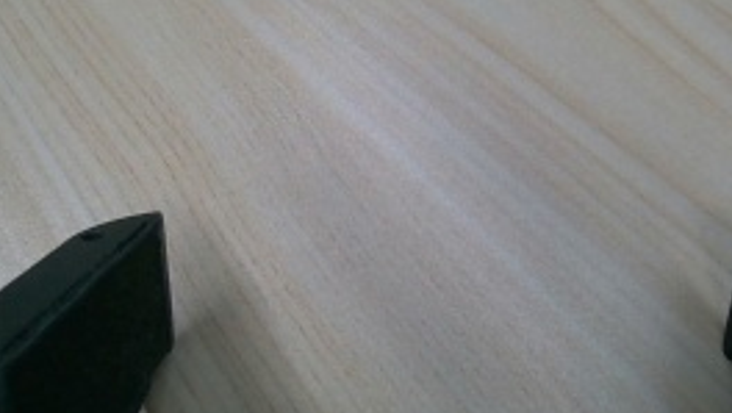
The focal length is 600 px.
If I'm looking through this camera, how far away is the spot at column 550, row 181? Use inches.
Approximately 4.3 in.

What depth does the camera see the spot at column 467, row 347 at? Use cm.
Approximately 9.8 cm.

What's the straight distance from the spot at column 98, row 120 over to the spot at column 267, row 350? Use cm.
Approximately 6.0 cm.

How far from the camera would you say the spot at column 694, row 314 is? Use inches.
Approximately 3.8 in.

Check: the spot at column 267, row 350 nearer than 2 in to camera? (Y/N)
N.

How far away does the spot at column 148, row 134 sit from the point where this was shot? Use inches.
Approximately 4.7 in.

